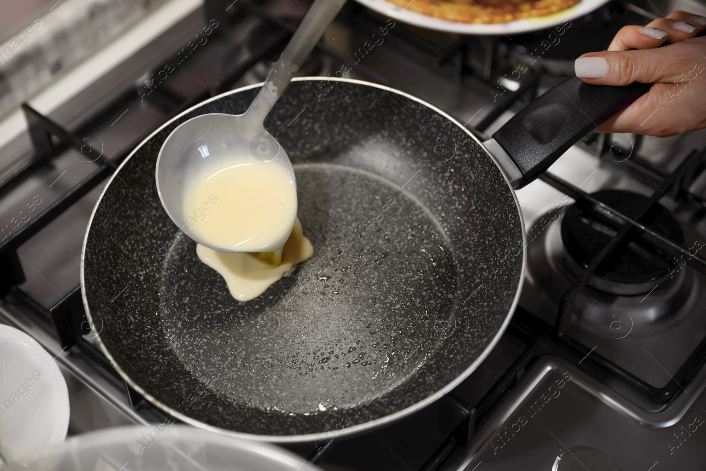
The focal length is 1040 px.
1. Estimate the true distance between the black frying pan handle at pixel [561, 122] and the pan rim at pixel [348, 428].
roughly 8.2 inches
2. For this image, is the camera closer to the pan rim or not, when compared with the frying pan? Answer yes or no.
yes
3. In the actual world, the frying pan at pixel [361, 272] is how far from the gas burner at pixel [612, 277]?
My estimate is 5.9 inches.
